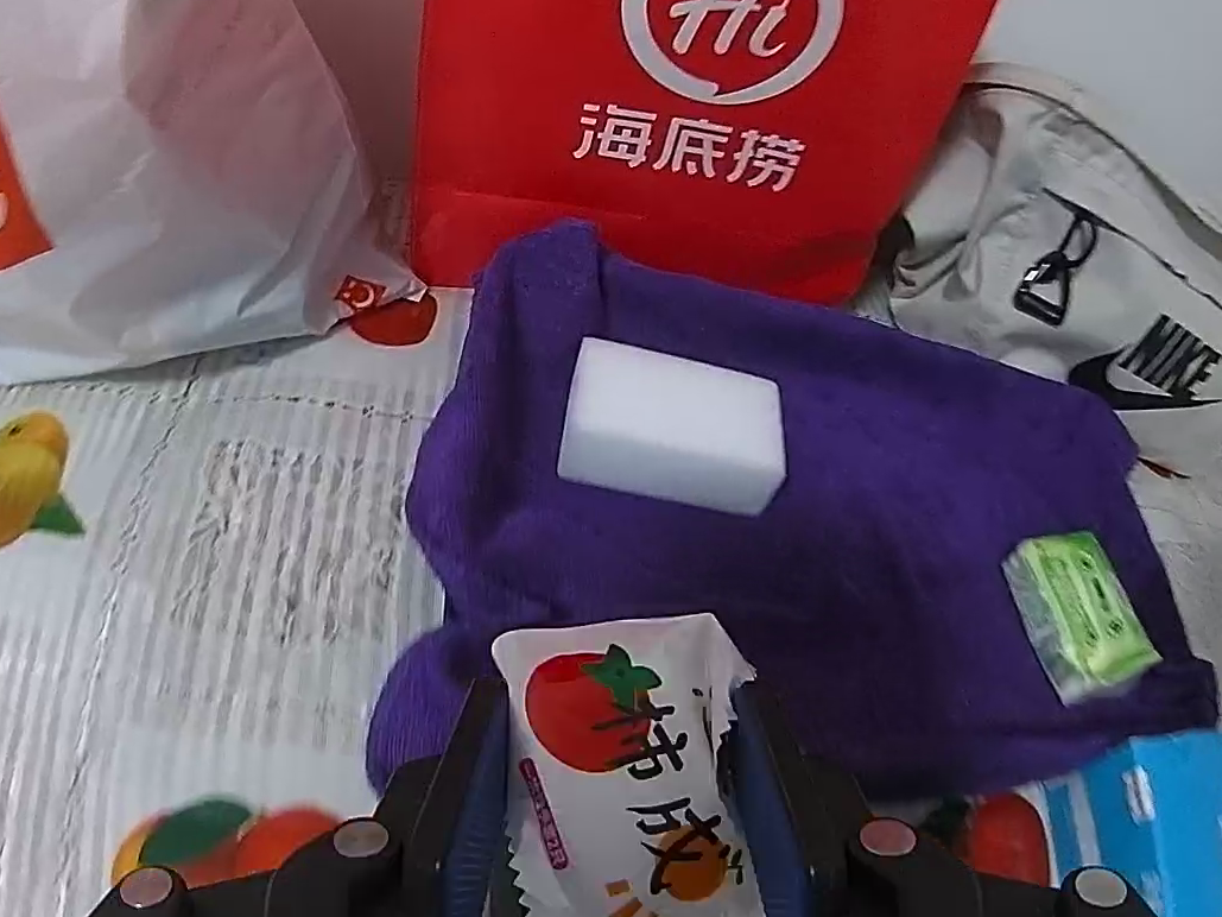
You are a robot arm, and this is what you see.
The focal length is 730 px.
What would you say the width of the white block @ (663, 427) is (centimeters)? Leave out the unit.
5.4
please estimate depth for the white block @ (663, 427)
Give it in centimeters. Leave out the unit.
25.7
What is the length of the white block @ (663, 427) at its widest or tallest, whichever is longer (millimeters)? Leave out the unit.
81
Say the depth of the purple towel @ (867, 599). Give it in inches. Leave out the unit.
10.7
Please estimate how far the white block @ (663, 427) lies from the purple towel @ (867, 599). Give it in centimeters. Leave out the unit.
10.4
